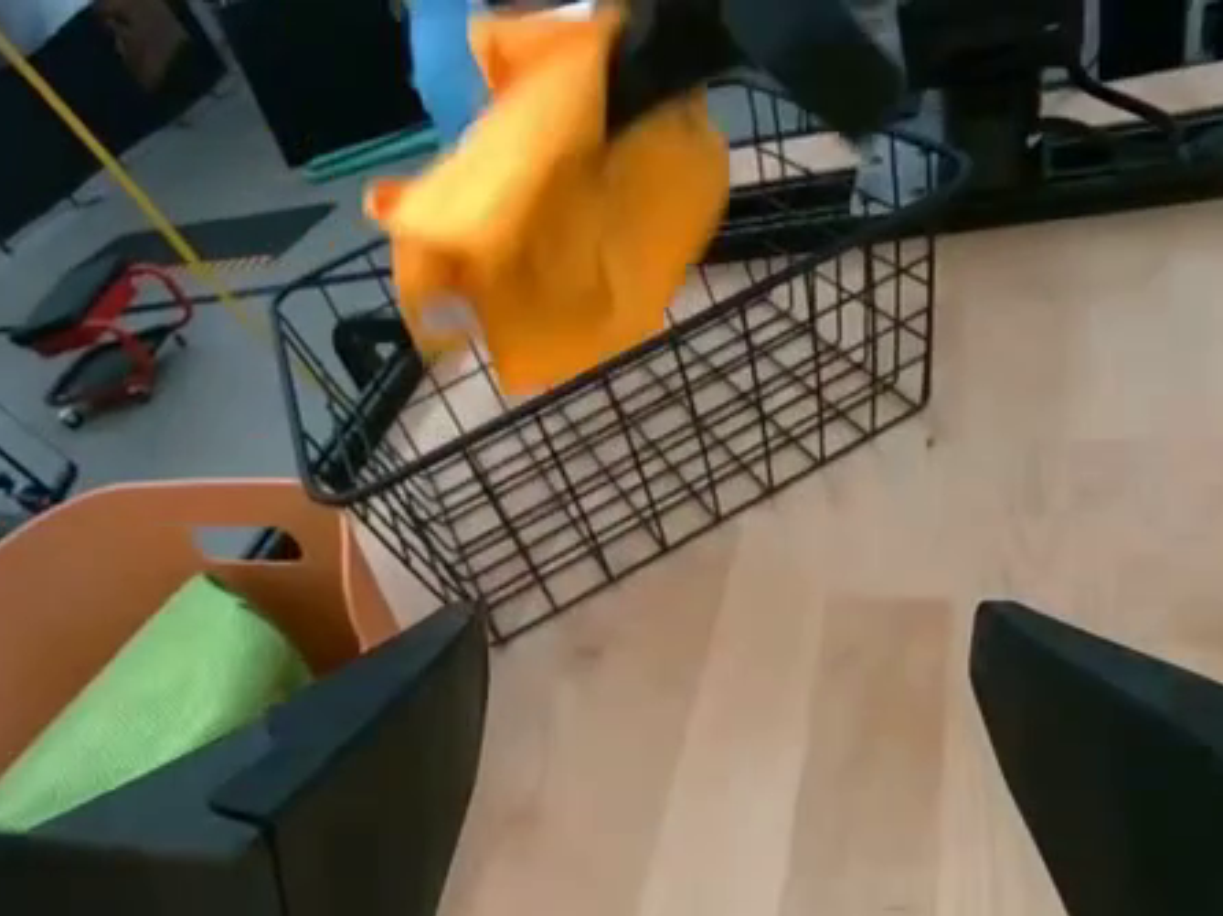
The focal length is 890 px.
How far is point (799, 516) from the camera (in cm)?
41.2
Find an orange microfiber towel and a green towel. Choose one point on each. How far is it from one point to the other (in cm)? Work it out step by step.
Orange microfiber towel: at (552, 229), depth ~ 33.6 cm
Green towel: at (207, 667), depth ~ 31.3 cm
Difference in the image plane ~ 20.2 cm
Depth difference = 33.6 - 31.3 = 2.3 cm
Distance = sqrt(difference in the image plane**2 + depth difference**2) = sqrt(20.2**2 + 2.3**2) = 20.3 cm
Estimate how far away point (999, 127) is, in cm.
50.0
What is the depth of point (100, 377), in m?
2.81
